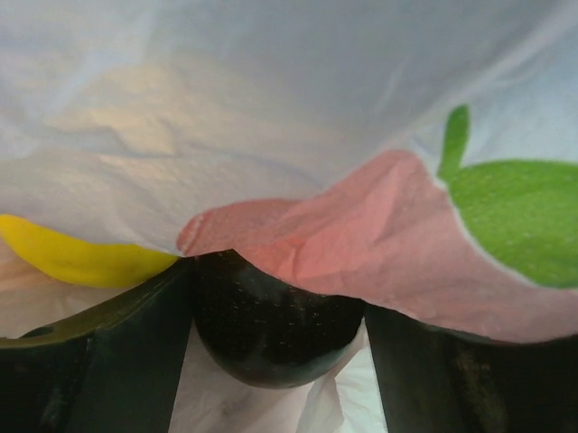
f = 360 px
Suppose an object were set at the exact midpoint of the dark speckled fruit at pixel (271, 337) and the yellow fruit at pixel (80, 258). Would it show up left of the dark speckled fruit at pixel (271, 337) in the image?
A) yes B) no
A) yes
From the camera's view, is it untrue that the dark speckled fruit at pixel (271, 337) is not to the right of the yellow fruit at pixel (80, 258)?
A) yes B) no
A) yes
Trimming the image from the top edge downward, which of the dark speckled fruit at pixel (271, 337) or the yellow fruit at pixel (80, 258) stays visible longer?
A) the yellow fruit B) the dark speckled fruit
B) the dark speckled fruit
